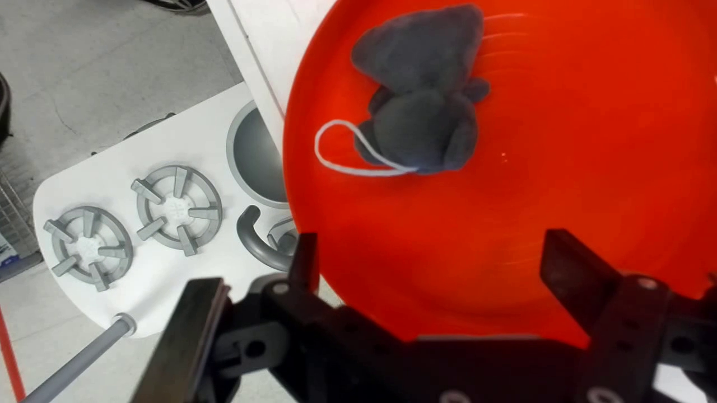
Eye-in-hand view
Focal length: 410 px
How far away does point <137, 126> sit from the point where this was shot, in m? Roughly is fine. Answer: 1.05 metres
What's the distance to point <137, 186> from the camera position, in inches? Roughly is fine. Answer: 24 inches
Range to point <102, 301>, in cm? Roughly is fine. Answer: 68 centimetres
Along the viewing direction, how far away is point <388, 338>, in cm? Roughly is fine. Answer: 9 centimetres
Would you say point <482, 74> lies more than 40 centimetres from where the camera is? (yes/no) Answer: no
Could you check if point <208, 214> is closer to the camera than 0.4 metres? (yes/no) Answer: no
